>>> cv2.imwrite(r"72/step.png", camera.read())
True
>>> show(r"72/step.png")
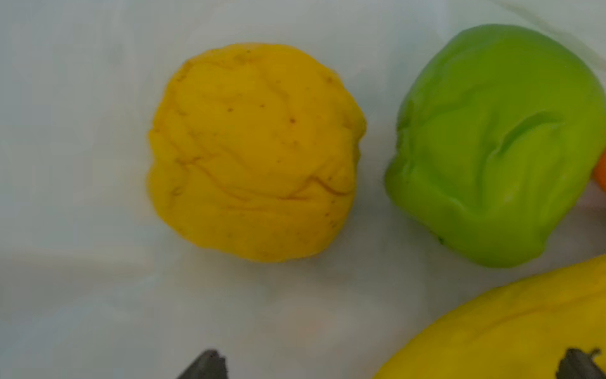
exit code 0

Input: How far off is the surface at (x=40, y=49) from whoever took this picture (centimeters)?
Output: 24.2 centimetres.
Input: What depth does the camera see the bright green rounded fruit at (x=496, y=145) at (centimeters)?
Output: 11.3 centimetres.
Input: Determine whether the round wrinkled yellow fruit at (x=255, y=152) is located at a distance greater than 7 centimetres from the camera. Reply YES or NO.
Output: YES.
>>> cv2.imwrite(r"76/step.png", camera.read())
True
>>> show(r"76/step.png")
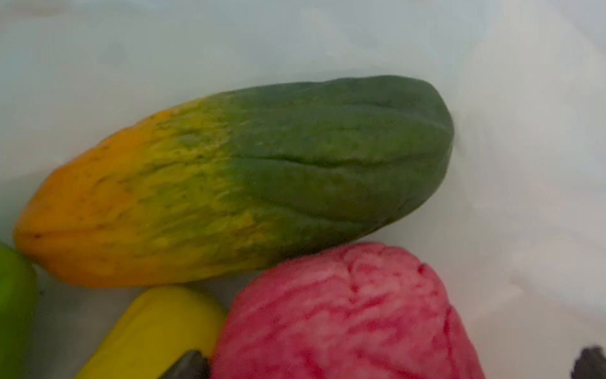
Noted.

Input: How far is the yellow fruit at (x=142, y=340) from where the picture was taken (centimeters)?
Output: 12.1 centimetres.
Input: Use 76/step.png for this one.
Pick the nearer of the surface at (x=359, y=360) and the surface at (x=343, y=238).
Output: The surface at (x=359, y=360).
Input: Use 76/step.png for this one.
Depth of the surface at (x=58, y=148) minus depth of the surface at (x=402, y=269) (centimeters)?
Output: 6.6 centimetres.
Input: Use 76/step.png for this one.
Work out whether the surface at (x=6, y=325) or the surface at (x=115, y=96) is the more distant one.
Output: The surface at (x=115, y=96).
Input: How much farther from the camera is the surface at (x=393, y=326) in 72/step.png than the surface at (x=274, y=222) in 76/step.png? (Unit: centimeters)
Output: 3.8 centimetres.
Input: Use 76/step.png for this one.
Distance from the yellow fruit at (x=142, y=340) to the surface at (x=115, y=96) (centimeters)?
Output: 9.7 centimetres.
